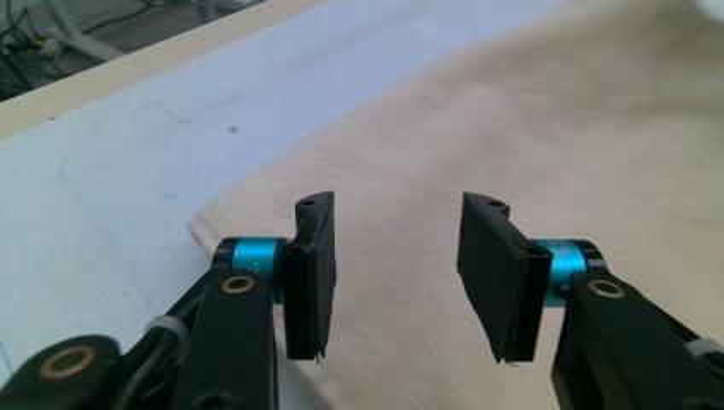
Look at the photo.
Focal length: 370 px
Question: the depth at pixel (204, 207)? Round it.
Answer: Approx. 0.20 m

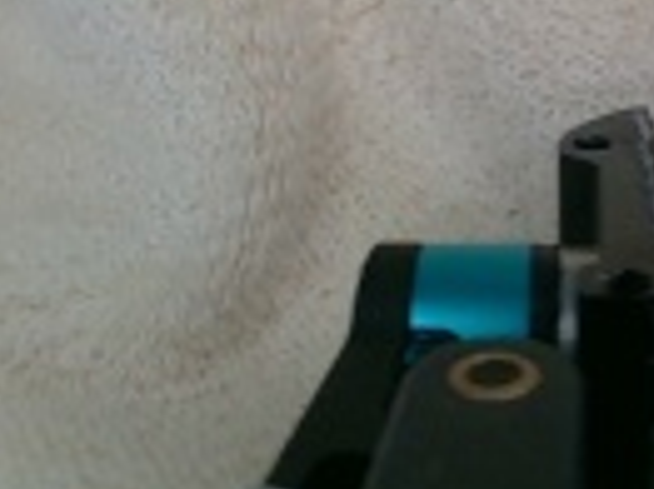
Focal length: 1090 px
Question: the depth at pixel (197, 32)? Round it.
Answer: Approx. 0.13 m

